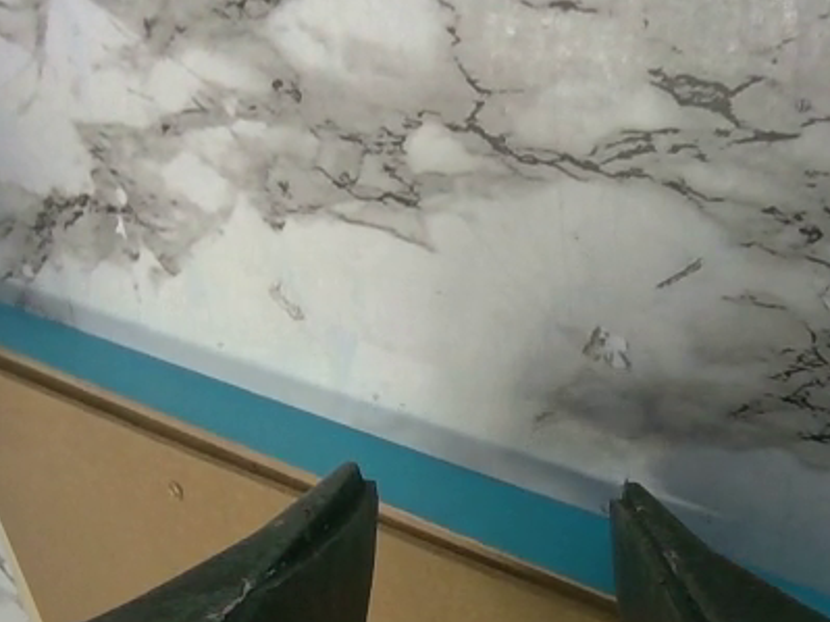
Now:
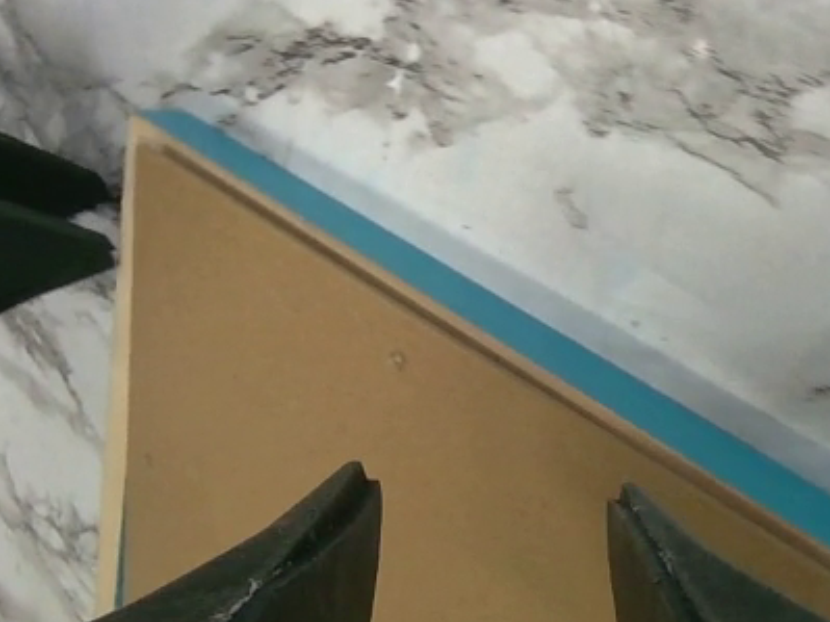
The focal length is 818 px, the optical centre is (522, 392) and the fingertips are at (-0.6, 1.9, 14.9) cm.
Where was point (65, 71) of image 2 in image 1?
out of view
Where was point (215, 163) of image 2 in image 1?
[1, 348]
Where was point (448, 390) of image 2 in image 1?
[222, 507]
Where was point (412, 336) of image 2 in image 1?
[177, 465]
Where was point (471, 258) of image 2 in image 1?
[238, 371]
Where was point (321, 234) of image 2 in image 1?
[96, 388]
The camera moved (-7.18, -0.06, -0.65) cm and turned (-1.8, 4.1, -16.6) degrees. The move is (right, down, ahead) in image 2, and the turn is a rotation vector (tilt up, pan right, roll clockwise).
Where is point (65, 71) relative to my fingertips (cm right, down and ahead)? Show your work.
In image 1: out of view, so can't triangulate
Estimated depth ≈ 30.2 cm
Right of the camera ≈ -17.1 cm
Down from the camera ≈ -12.0 cm
From the fingertips = (right, down, depth) − fingertips = (-17.1, -12.0, 30.2) − (-0.6, 1.9, 14.9) = (-16.5, -13.9, 15.3) cm
Would the fingertips close on that exact spot? no
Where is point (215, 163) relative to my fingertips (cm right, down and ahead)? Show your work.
In image 1: (1, 348)
Lens distortion: small
Corrected for the turn = (1, 348) rotated by (1.8, -4.1, 16.6) degrees = (-47, 156)
Shift in x = -47 − 215 = -262 px
Pixels from centre = -47 − 522 = -569 px
Depth = (focal length × move right − pixels from centre × move ahead) / shift = (818 × (-7.18) − (-569) × (-0.65)) / (-262) = (-5873.24 − 369.85) / (-262) = -6243.09 / (-262) = 23.8 cm
Right of the camera = (x − centre x) × depth / focal length = (215 − 522) × 23.8 / 818 = -8.9 cm
Down from the camera = (y − centre y) × depth / focal length = (163 − 392) × 23.8 / 818 = -6.7 cm
From the fingertips = (right, down, depth) − fingertips = (-8.9, -6.7, 23.8) − (-0.6, 1.9, 14.9) = (-8.3, -8.6, 8.9) cm
Would the fingertips close on that exact spot? no
